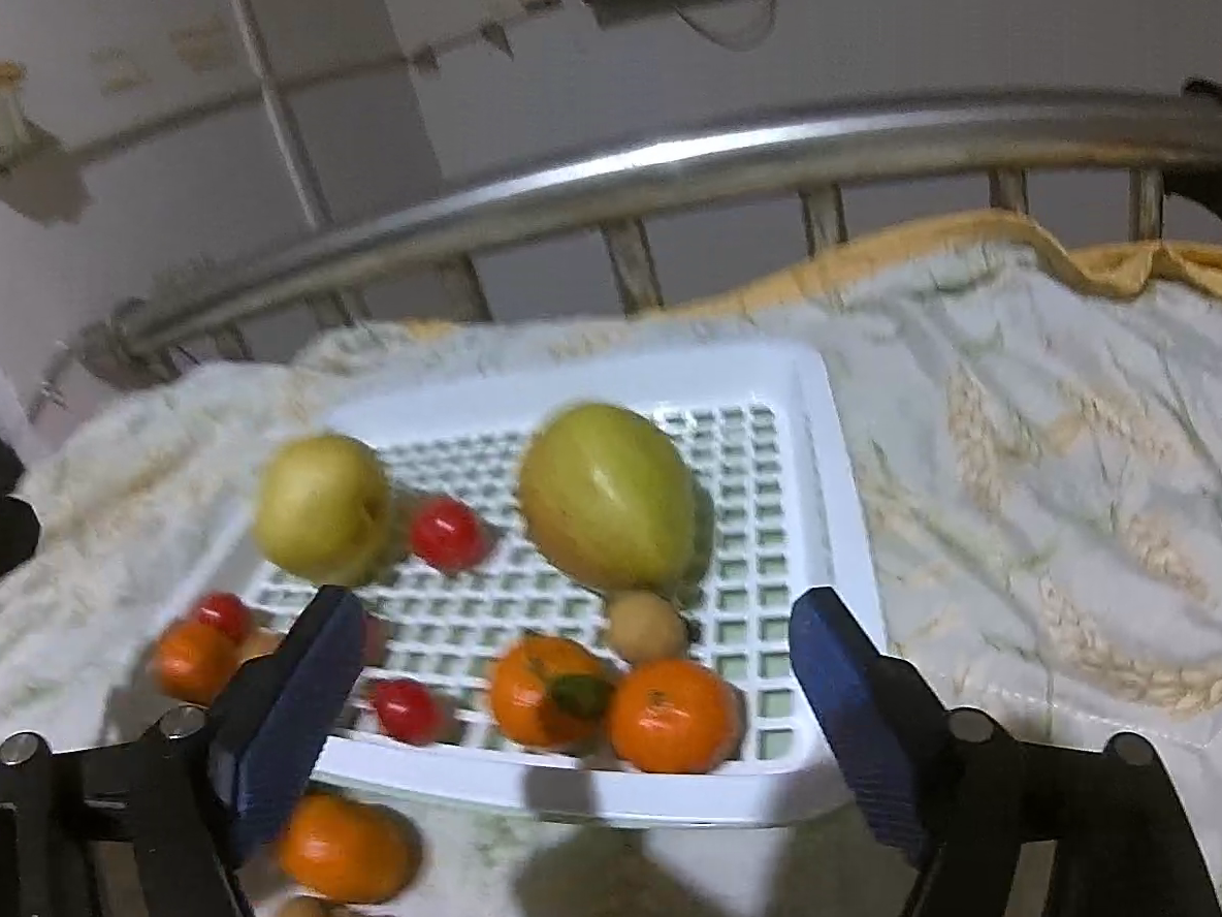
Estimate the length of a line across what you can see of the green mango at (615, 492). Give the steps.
Actual size ≈ 6.8 cm
Opposite edges: (606, 594), (623, 408)
Apparent size = sqrt((623 - 606)^2 + (594 - 408)^2) = 187 px
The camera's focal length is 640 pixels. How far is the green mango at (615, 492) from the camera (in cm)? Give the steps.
Distance from the camera = focal length * actual size / apparent size = 640 * 6.8 / 187 = 23.3 cm
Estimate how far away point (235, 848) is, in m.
0.058
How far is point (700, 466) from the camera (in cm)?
30.0
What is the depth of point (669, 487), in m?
0.221
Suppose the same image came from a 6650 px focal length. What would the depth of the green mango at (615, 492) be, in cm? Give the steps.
Distance from the camera = focal length * actual size / apparent size = 6650 * 6.8 / 187 = 241.8 cm
